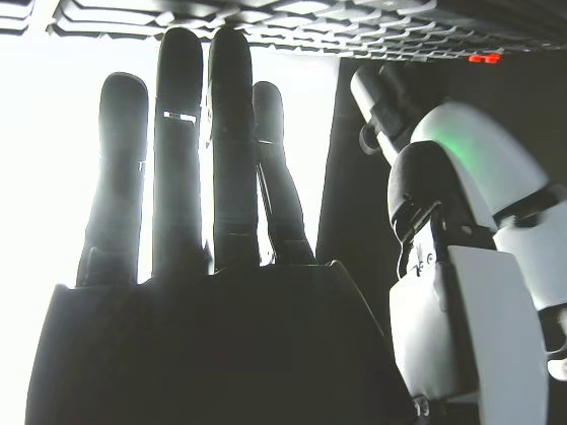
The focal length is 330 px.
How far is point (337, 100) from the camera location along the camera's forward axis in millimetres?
491

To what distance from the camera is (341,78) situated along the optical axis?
484 mm

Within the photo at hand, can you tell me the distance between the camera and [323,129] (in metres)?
0.493

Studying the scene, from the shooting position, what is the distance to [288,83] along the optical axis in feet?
1.471

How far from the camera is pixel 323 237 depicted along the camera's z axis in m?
0.536
